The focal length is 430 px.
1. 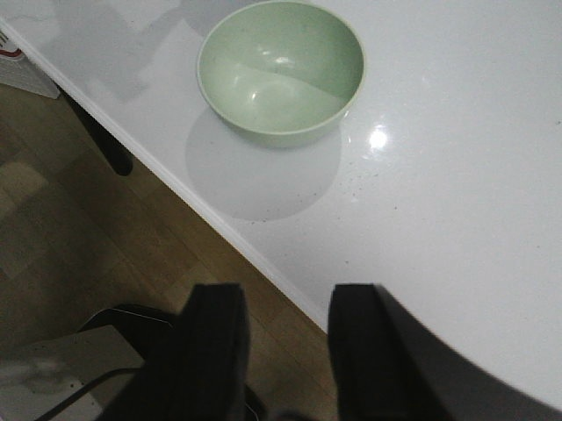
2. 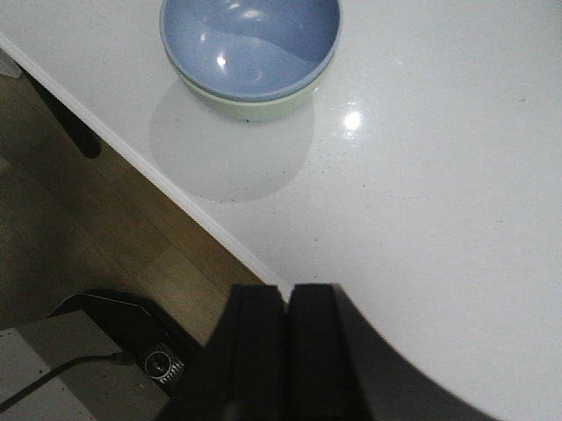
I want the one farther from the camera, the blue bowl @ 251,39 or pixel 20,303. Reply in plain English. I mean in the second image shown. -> Measured from the camera, the farther of the blue bowl @ 251,39 and pixel 20,303 is pixel 20,303.
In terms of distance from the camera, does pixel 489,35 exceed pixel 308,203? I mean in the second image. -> yes
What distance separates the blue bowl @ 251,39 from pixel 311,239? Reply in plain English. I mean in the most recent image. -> The real-world distance between the blue bowl @ 251,39 and pixel 311,239 is approximately 189 millimeters.
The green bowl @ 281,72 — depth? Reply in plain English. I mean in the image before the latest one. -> Seen from the camera, the green bowl @ 281,72 lies at a depth of 406 millimeters.
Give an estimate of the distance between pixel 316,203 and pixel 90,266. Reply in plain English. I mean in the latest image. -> Going straight from pixel 316,203 to pixel 90,266 covers 931 millimeters.
